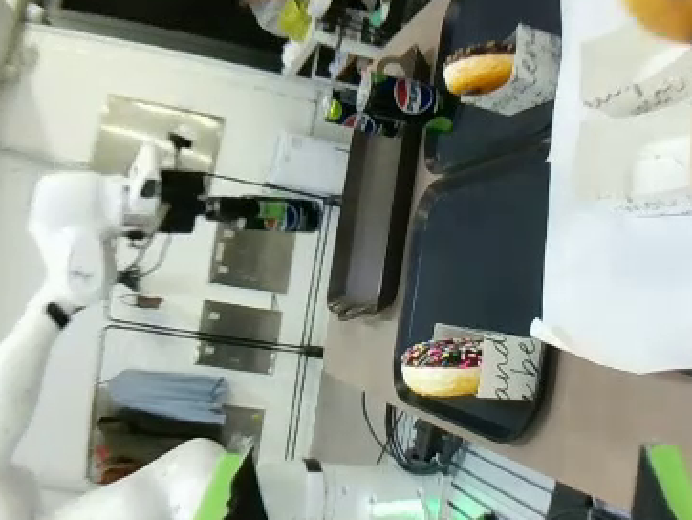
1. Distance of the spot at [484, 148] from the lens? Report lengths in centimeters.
approximately 69.0 centimeters
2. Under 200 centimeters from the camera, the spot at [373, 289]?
yes
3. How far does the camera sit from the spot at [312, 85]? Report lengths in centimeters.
approximately 470.0 centimeters
